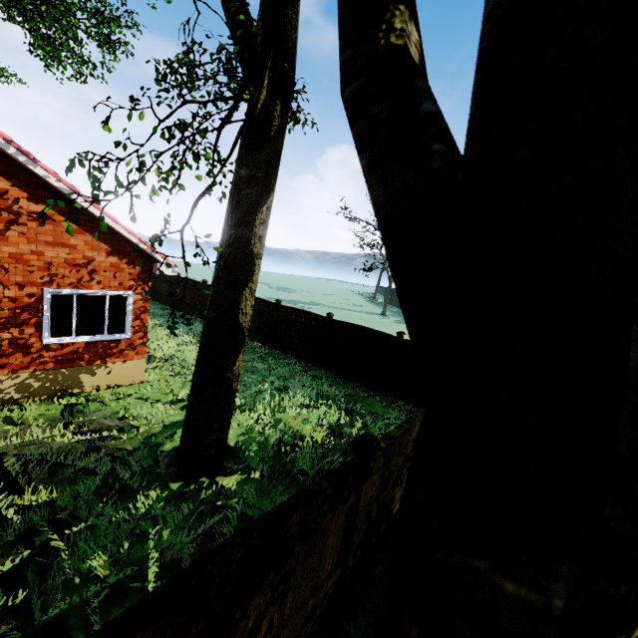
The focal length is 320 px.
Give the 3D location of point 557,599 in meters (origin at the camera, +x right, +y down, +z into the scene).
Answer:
(0.31, 0.37, 0.42)

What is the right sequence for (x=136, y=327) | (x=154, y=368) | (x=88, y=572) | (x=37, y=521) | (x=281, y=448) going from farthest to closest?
(x=154, y=368) > (x=136, y=327) > (x=281, y=448) > (x=37, y=521) > (x=88, y=572)

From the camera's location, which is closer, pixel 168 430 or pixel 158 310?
pixel 168 430

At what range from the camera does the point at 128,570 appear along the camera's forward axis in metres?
4.30

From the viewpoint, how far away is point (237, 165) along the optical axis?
18.3 ft

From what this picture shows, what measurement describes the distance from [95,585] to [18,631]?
2.42ft

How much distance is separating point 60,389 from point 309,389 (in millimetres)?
7055

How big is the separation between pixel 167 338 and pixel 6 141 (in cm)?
914

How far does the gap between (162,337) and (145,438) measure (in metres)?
8.17

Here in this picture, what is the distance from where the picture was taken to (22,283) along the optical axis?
744 centimetres

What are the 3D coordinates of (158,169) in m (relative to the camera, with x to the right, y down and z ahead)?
(-2.10, -1.95, 4.16)

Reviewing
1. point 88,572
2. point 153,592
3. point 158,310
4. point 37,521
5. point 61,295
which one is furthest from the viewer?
point 158,310

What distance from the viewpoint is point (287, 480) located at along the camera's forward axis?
6715 mm

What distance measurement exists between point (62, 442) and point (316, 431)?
5667 millimetres

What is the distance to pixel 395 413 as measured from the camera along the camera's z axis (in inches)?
421

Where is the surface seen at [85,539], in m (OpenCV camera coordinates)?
(-3.45, 3.26, 4.71)

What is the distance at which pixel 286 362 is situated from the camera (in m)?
14.4

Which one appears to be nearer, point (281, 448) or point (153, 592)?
point (153, 592)

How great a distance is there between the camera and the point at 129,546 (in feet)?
15.5

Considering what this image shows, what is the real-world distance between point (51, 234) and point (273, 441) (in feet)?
23.9

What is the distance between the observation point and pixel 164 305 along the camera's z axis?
2300cm

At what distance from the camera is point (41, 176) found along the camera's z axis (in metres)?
7.14

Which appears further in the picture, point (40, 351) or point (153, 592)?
point (40, 351)
